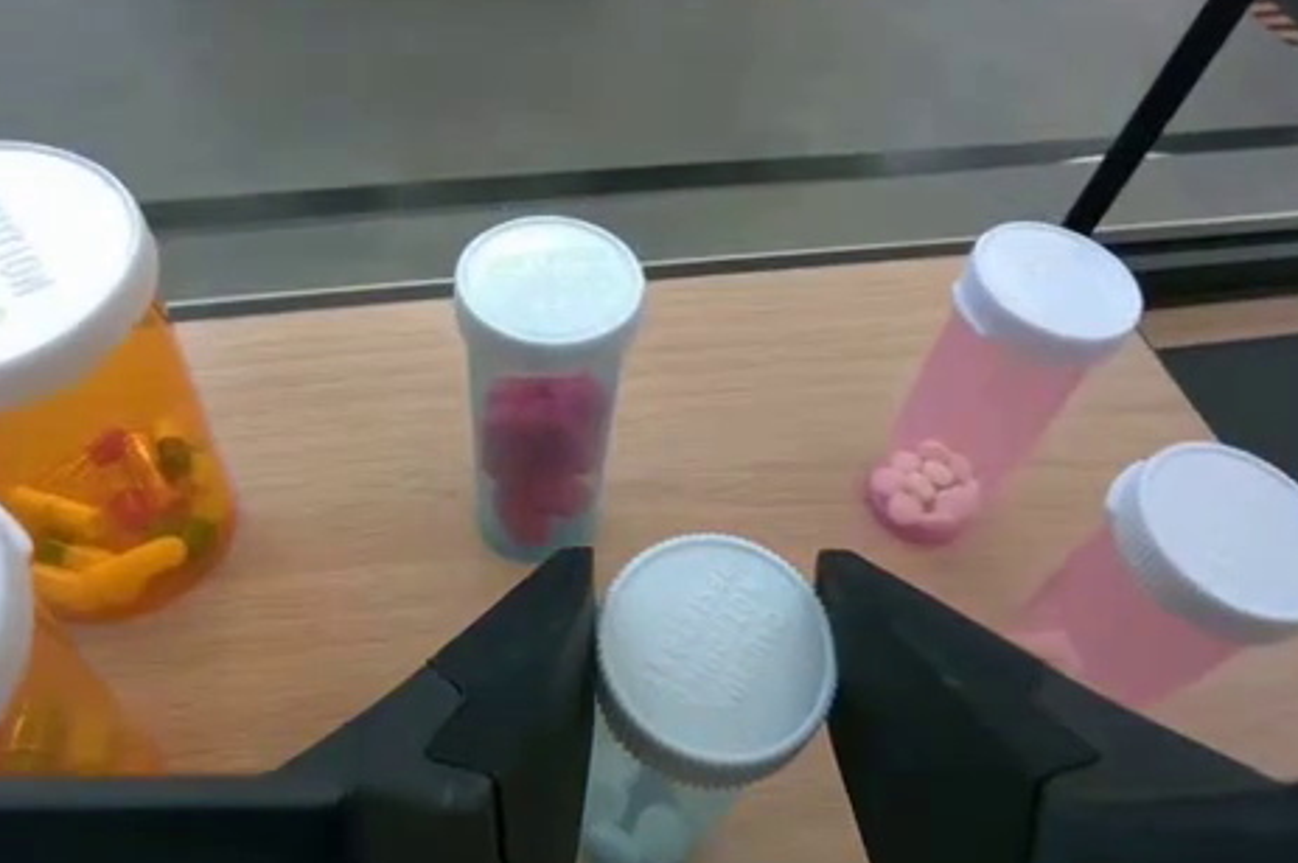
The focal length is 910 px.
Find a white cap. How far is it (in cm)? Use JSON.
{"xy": [699, 662], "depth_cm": 9.4}
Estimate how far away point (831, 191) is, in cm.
166.8
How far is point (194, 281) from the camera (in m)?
1.400
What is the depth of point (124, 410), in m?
0.124
